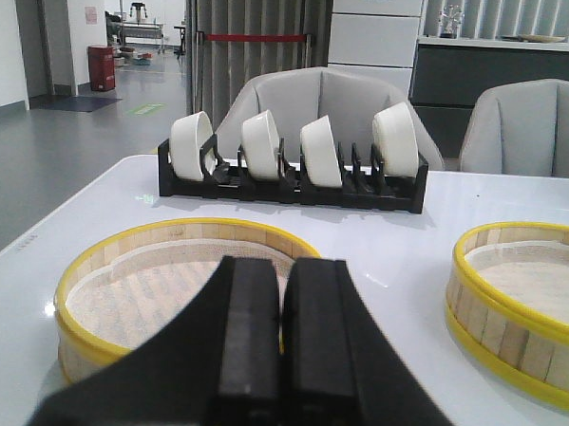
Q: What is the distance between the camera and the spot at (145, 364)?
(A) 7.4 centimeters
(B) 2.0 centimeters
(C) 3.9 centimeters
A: (A) 7.4 centimeters
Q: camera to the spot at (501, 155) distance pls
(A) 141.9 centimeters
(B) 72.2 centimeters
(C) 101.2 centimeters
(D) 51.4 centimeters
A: (C) 101.2 centimeters
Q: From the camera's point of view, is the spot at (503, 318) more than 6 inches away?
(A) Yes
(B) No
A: (A) Yes
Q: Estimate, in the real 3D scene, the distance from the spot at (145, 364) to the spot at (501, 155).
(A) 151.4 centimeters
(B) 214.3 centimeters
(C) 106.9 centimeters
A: (C) 106.9 centimeters
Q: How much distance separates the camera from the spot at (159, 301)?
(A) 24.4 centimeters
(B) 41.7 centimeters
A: (B) 41.7 centimeters
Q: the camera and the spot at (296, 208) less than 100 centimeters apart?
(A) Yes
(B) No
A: (A) Yes
